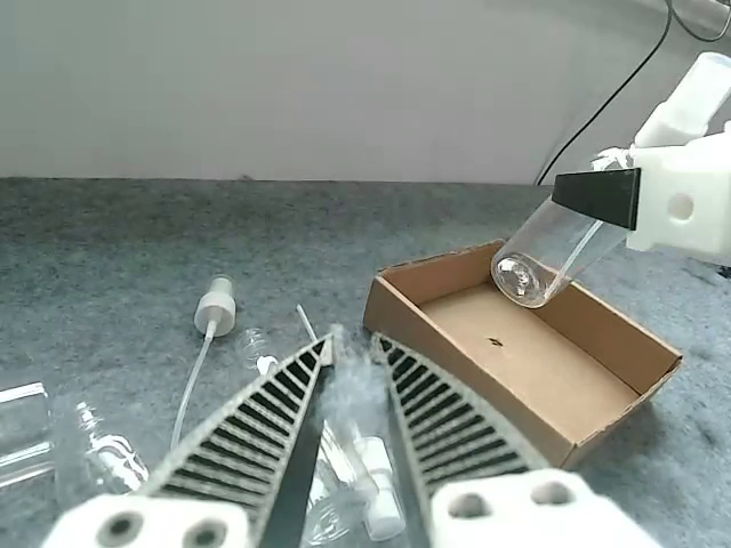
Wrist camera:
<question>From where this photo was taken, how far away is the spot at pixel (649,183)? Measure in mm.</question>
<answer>192 mm</answer>
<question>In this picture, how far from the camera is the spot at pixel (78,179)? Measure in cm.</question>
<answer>42.4 cm</answer>
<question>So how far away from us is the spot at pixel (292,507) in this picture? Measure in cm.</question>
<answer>9.4 cm</answer>
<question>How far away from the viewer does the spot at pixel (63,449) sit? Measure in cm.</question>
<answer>23.0 cm</answer>
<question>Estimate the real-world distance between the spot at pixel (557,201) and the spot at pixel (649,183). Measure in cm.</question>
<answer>5.6 cm</answer>
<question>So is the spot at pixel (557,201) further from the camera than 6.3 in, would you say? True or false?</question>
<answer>True</answer>
